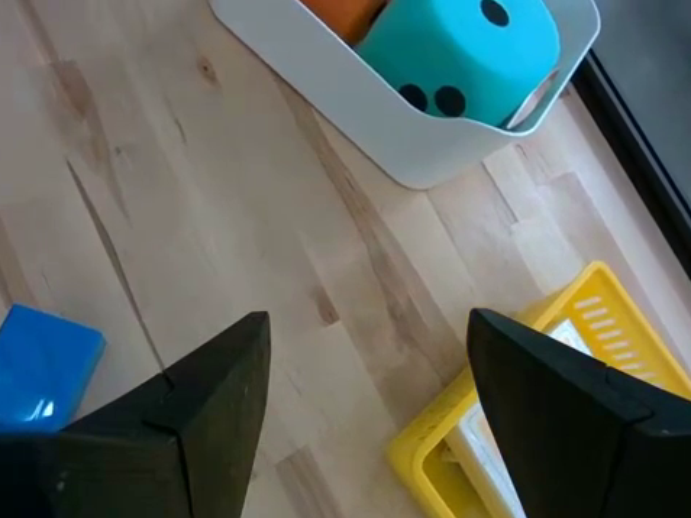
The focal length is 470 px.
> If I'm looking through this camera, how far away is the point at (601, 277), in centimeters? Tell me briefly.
Seen from the camera, the point at (601, 277) lies at a depth of 25 centimeters.
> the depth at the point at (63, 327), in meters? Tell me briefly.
The point at (63, 327) is at a depth of 0.17 meters.
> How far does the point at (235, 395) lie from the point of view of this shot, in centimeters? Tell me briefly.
In this image, the depth of the point at (235, 395) is roughly 8 centimeters.
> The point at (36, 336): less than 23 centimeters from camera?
Yes
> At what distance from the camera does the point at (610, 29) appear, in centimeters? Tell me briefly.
The point at (610, 29) has a depth from the camera of 202 centimeters.
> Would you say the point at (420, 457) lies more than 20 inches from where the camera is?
No
